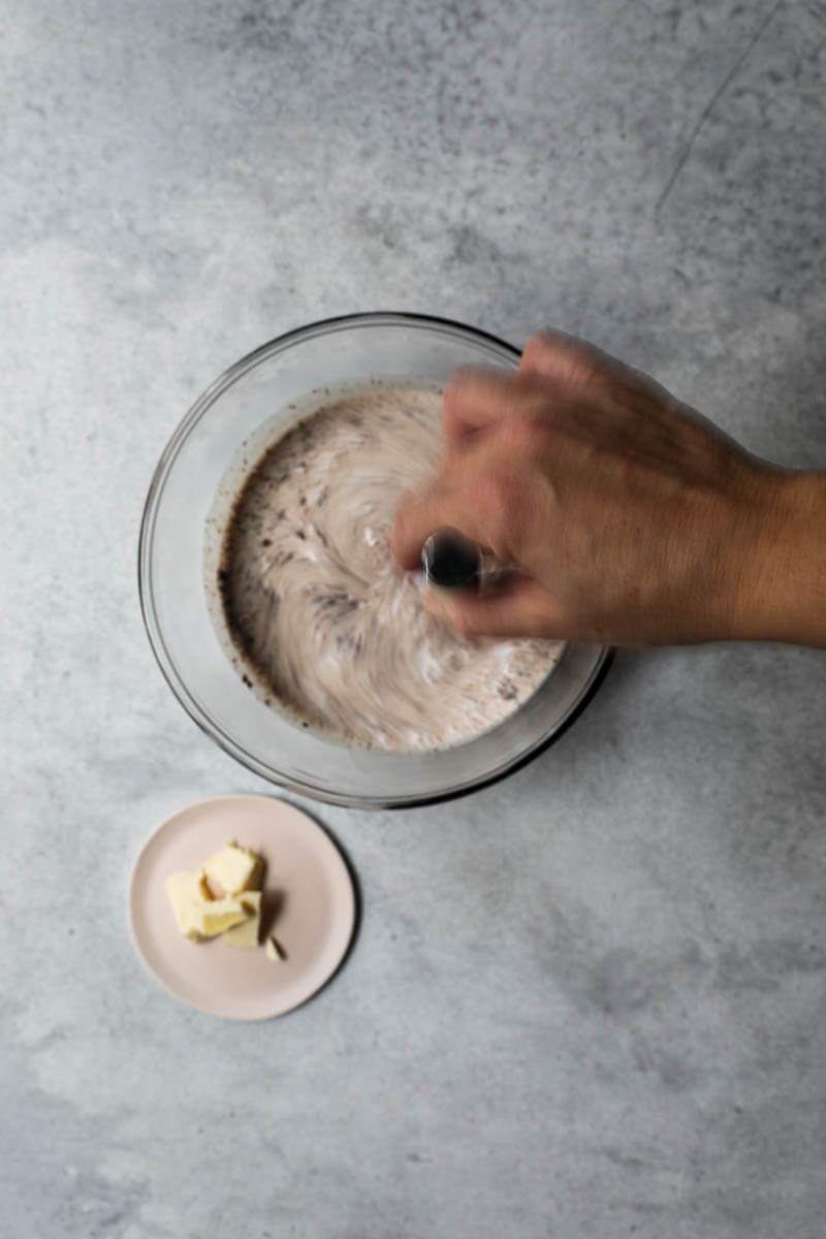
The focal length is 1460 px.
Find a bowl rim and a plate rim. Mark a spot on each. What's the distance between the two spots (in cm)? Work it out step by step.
Bowl rim: pixel (155, 630), depth ≈ 75.4 cm
Plate rim: pixel (349, 906), depth ≈ 78.8 cm
Offset in the image plane ≈ 18.0 cm
Depth offset = 78.8 - 75.4 = 3.4 cm
Distance = √(offset in the image plane² + depth offset²) = √(18.0² + 3.4²) = 18.3 cm
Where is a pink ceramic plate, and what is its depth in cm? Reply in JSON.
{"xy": [285, 904], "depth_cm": 80.0}
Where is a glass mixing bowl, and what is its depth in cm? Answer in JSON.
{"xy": [194, 544], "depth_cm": 75.8}
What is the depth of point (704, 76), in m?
0.759
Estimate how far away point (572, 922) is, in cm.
79.3
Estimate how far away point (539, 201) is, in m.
0.764
